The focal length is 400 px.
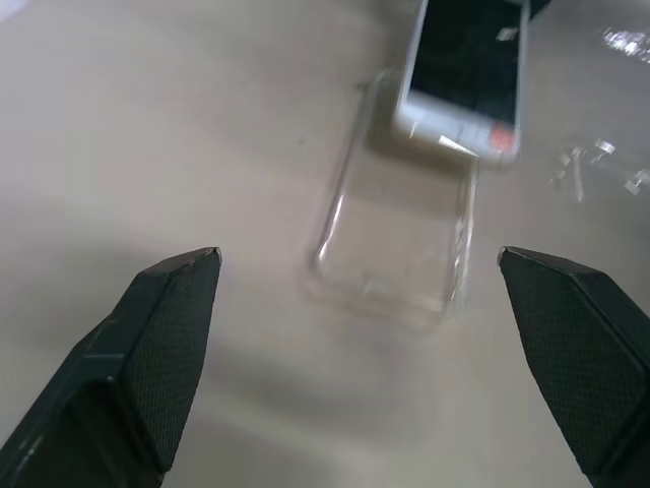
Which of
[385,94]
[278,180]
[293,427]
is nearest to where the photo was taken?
[293,427]

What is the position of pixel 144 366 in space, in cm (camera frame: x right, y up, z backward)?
(-2.8, -1.9, -6.2)

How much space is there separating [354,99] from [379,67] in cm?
3.0

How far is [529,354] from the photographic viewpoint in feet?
0.284

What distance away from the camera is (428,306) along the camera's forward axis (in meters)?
0.150

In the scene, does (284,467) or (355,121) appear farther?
(355,121)

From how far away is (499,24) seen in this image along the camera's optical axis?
7.87 inches

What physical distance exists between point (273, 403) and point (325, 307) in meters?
0.039

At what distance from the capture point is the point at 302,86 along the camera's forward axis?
0.195 m

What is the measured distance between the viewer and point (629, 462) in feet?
0.199

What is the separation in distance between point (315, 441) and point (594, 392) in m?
0.074

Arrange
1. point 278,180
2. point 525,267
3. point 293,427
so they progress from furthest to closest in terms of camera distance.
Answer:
point 278,180 > point 293,427 > point 525,267

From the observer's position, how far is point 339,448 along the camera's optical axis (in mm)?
115

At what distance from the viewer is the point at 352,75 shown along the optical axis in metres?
0.205

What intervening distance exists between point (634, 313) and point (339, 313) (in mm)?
91

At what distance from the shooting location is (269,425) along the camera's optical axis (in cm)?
11.0

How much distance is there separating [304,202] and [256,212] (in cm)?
2.0

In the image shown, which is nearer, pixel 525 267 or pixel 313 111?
pixel 525 267

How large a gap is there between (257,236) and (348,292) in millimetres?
40

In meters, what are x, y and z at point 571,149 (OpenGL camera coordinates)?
(0.130, 0.051, -0.209)

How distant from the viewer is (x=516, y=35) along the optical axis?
7.86 inches

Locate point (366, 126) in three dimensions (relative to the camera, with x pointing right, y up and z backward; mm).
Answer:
(19, 56, -190)
